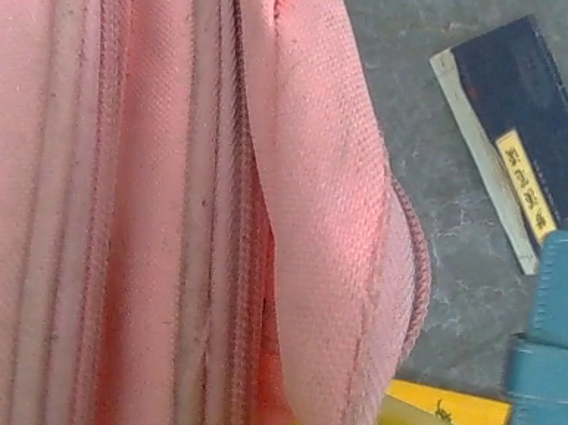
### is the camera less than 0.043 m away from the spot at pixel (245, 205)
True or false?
false

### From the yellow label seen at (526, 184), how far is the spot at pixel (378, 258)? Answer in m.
That's roughly 0.405 m.

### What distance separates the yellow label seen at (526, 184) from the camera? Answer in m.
Looks like 0.439 m.

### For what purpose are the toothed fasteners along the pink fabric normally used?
They are normally used to open and close a fabric item such as a bag or pouch.

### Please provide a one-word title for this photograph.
Belongings

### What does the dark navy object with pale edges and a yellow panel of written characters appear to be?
It appears to be a book or booklet with a dark navy cover.

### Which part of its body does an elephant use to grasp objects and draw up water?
An elephant uses its trunk to grasp objects and draw up water.

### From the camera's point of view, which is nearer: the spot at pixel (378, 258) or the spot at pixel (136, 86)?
The closer one is the spot at pixel (378, 258).

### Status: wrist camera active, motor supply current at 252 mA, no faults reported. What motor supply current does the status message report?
The reported motor supply current is 252 mA.

